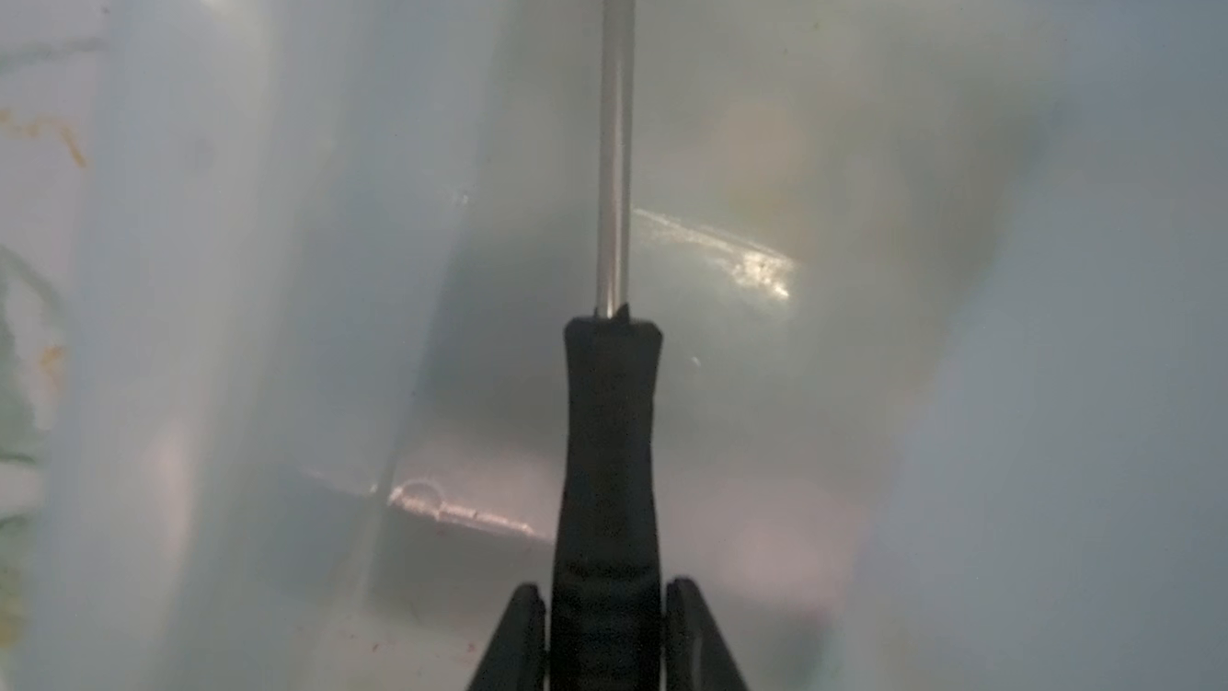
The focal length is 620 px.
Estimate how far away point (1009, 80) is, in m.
0.113
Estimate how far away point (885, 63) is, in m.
0.111
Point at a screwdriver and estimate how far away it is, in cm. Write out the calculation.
Pixel: (603, 653)
Opposite edges: (564, 330), (659, 332)
Apparent size = √((659 − 564)² + (332 − 330)²) = 95 px
Physical size ≈ 1.3 cm
Depth = focal length × physical size / apparent size = 620 × 1.3 / 95 = 8.5 cm
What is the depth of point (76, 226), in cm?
10.7
